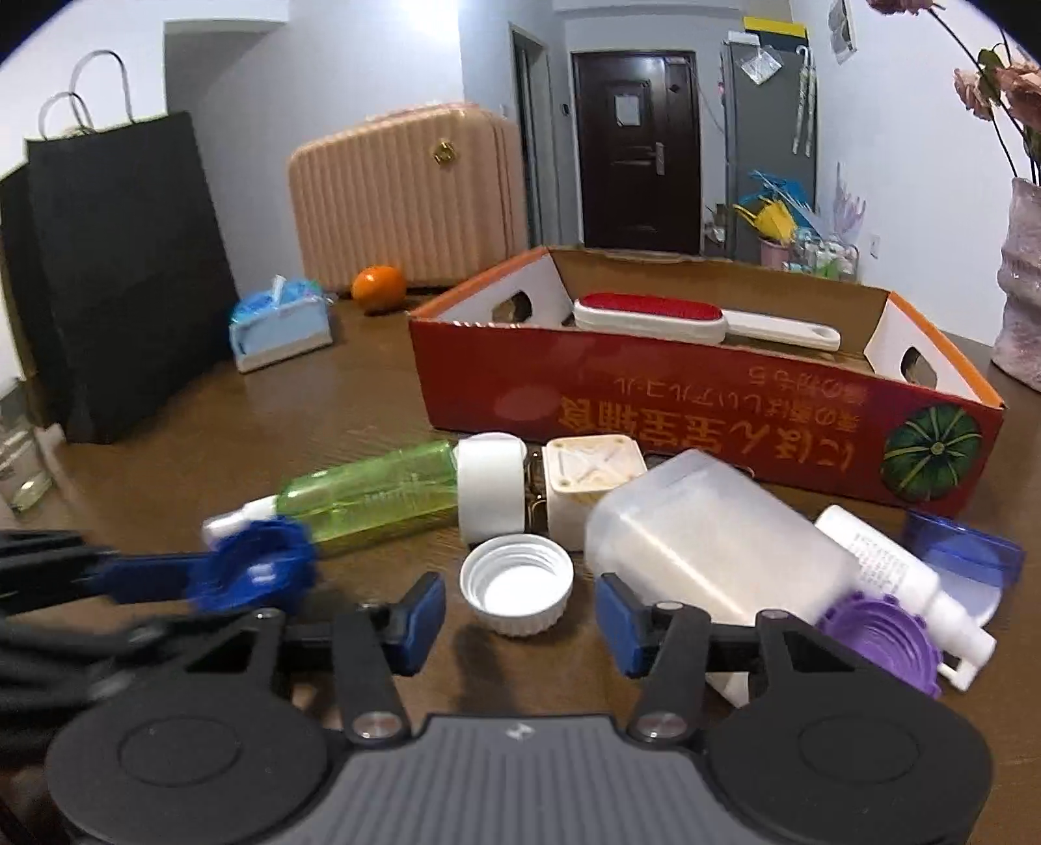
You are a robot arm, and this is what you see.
Is the right half of the image free of the purple cap at [877, 638]?
no
Reading this photo right to left, which comes first, the translucent white bottle at [709, 538] or the white lamp socket?
the translucent white bottle
To make the translucent white bottle at [709, 538] bump the small white spray bottle at [898, 571] by a sideways shove, should the shove go leftward or rightward, as the camera sees it?
rightward
A guess about which side of the white lamp socket the small white spray bottle at [898, 571] is on turned out correct. Which side was guessed, right or left?
right
Is the purple cap at [877, 638] closer to the image's right edge than to its left edge?
yes
